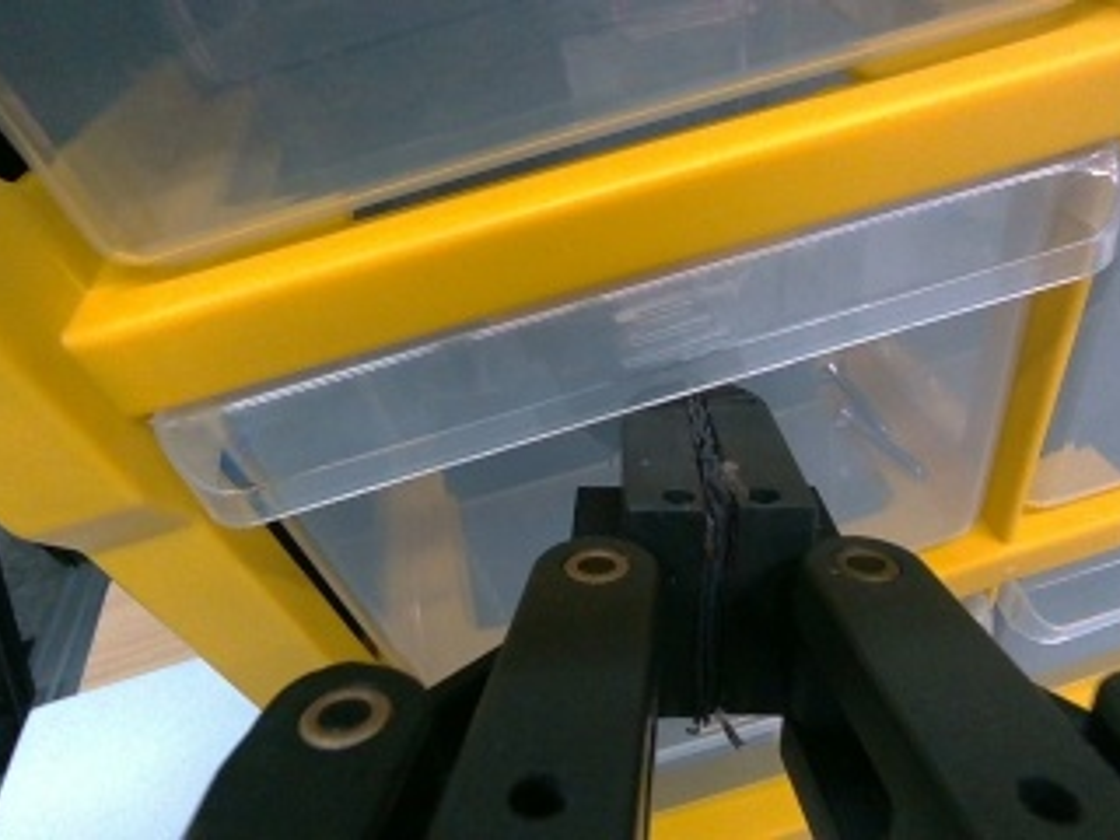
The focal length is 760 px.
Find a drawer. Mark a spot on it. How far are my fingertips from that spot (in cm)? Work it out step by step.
Where the fingertips would meet: at (680, 471), depth: about 11.4 cm
Drawer: at (320, 439), depth: about 8.6 cm
Ahead = object depth - fingertip depth = 8.6 - 11.4 = -2.8 cm
Right of the fingertips: about -4.3 cm
Down from the fingertips: about -0.5 cm
Total distance = sqrt(ahead^2 + right^2 + down^2) = sqrt((-2.8)^2 + (-4.3)^2 + (-0.5)^2) = 5.2 cm
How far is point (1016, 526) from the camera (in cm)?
14.4
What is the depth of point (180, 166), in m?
0.073
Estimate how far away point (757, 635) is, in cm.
8.4
